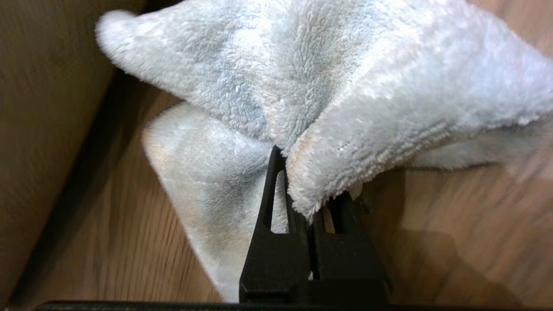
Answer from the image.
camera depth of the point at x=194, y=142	15.3 cm
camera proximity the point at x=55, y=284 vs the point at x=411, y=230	the point at x=411, y=230
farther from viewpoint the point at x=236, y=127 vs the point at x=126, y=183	the point at x=126, y=183
